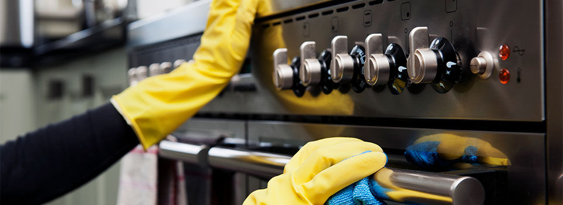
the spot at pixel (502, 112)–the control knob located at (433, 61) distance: 78mm
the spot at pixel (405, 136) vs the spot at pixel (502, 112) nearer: The spot at pixel (502, 112)
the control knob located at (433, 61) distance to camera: 756mm
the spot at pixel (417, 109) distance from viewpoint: 836mm
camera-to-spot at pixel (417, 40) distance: 786mm
